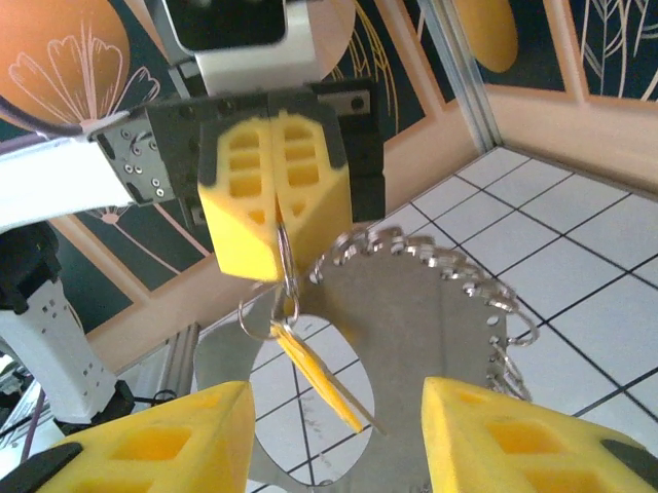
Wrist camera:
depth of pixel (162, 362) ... 815 millimeters
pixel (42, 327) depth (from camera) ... 422 millimeters
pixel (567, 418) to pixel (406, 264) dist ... 59 millimeters
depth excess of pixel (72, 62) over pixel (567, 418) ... 572 millimeters
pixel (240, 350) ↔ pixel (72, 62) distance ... 715 millimeters
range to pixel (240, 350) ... 138 millimeters
